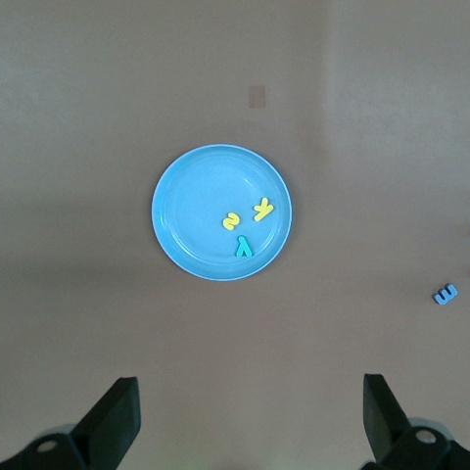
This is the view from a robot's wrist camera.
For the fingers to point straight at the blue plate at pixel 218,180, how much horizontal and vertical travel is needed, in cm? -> 7.5 centimetres to the left, 11.3 centimetres up
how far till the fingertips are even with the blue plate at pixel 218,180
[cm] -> 39.7 centimetres
